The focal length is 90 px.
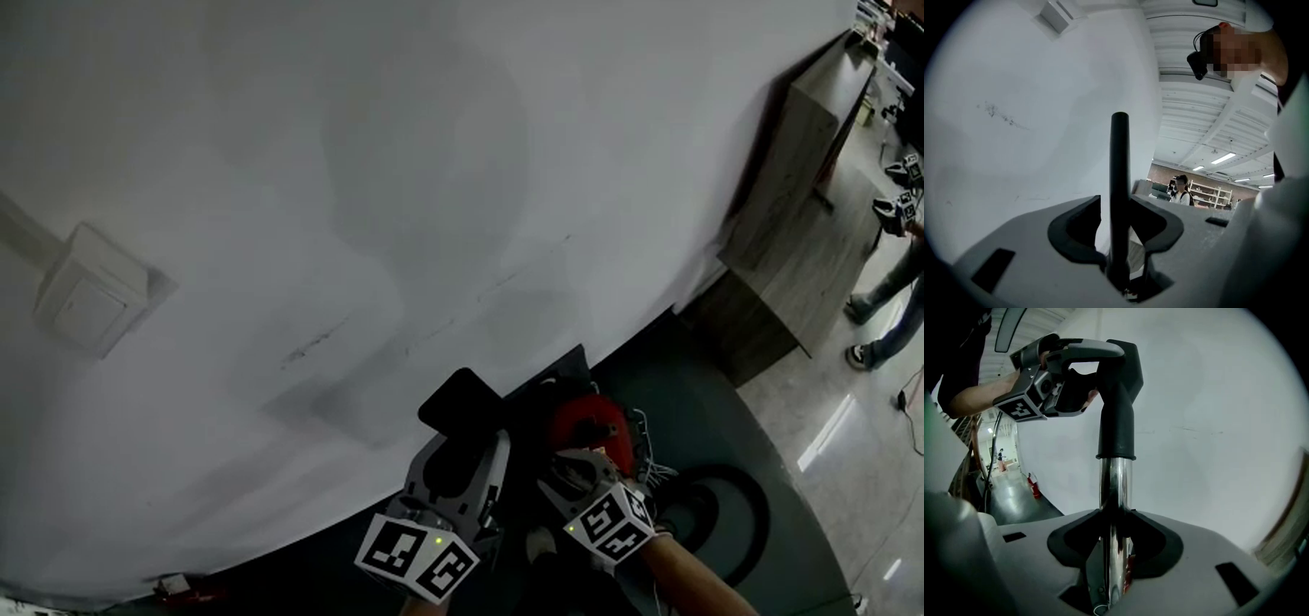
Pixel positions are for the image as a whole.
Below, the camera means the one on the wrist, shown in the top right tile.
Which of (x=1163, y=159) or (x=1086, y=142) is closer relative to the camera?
(x=1086, y=142)

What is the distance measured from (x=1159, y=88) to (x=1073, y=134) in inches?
61.20

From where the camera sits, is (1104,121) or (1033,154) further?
(1104,121)

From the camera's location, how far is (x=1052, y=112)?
0.174 metres

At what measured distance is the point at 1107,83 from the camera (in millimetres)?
295

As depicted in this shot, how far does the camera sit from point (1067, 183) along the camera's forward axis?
0.252 m

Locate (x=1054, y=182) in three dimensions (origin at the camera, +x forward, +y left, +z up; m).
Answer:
(0.211, 0.169, -0.078)

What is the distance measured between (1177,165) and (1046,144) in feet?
19.728

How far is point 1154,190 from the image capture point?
9.382ft

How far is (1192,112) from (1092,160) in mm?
2376

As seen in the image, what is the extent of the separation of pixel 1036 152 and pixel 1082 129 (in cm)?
14.1

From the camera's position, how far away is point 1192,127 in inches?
79.78

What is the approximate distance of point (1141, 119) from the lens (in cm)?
71.5

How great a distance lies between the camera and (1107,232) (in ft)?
2.130

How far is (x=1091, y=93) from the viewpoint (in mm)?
248

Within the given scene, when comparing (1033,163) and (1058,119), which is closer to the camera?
(1033,163)

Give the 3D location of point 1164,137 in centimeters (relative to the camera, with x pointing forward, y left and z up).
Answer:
(311.9, -175.5, 58.3)
